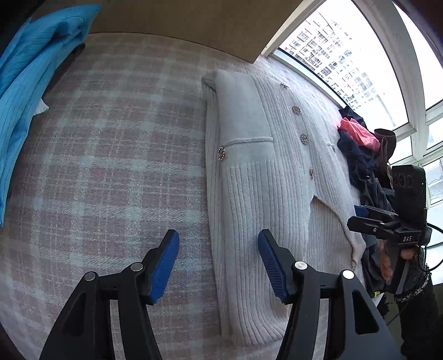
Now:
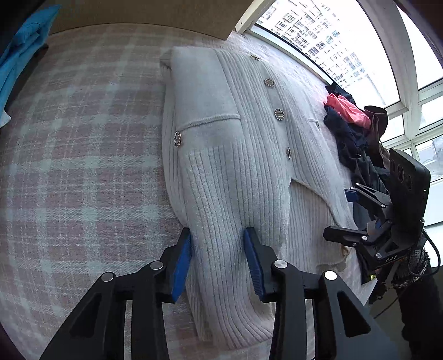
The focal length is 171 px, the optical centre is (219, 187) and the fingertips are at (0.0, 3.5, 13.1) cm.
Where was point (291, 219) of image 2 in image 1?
[310, 231]
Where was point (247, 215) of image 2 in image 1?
[278, 223]
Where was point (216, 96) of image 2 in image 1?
[253, 120]
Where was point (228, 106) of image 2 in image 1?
[263, 130]
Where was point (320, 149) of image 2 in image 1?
[335, 171]
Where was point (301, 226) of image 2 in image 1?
[317, 239]
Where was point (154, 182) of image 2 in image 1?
[197, 190]
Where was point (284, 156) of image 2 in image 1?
[308, 175]
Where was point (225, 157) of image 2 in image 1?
[261, 171]
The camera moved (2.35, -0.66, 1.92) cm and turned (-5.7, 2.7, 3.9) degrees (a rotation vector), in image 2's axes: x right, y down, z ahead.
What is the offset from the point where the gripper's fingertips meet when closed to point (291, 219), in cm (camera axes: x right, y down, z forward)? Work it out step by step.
In image 1: (310, 231)
Lens distortion: too large to triangulate
Estimated depth ≈ 15.3 cm
Right of the camera ≈ 7.0 cm
Down from the camera ≈ 3.1 cm
Offset = (right, down, depth) - fingertips = (7.0, 3.1, 15.3) - (0.0, 3.5, 13.1) = (7.0, -0.4, 2.2) cm
Between the fingers? no
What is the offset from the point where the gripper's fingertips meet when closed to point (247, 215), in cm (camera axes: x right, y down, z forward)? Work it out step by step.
In image 1: (278, 223)
Lens distortion: too large to triangulate
Estimated depth ≈ 11.5 cm
Right of the camera = (x - centre x) * depth / focal length = (247 - 219) * 11.5 / 171 = 1.9 cm
Down from the camera = (y - centre y) * depth / focal length = (215 - 187) * 11.5 / 171 = 1.9 cm
Offset = (right, down, depth) - fingertips = (1.9, 1.9, 11.5) - (0.0, 3.5, 13.1) = (1.9, -1.6, -1.6) cm
Between the fingers? no
